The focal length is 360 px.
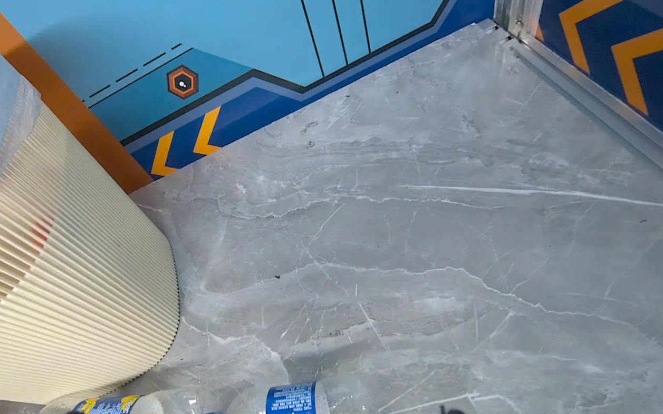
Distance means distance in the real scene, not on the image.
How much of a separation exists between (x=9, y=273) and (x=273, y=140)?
1.217ft

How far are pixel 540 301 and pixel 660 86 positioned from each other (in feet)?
0.862

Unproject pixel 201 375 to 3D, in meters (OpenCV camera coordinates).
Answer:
(-0.142, 0.171, 0.357)

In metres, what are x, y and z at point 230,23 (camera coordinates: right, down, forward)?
(-0.135, -0.222, 0.454)

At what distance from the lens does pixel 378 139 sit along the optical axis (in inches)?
18.91

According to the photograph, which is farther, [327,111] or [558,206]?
[327,111]

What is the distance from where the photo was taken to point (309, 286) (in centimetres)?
38.8

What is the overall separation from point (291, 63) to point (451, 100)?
21.9 cm

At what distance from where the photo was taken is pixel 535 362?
0.312 m

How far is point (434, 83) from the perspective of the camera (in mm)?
511

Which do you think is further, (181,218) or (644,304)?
(181,218)

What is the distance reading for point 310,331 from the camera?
1.182 ft

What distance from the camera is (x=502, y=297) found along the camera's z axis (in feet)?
1.128

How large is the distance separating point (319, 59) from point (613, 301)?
0.416 meters

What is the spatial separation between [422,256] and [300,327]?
0.140 meters

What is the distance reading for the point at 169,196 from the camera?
0.522 metres

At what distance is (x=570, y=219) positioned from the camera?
1.219 feet

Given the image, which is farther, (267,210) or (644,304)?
(267,210)

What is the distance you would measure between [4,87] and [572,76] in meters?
0.614

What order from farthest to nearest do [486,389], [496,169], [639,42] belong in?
[639,42] → [496,169] → [486,389]

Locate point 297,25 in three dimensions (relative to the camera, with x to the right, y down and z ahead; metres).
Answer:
(-0.052, -0.228, 0.489)

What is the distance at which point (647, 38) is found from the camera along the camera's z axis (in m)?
0.435

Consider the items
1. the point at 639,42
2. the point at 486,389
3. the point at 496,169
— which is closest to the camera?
the point at 486,389
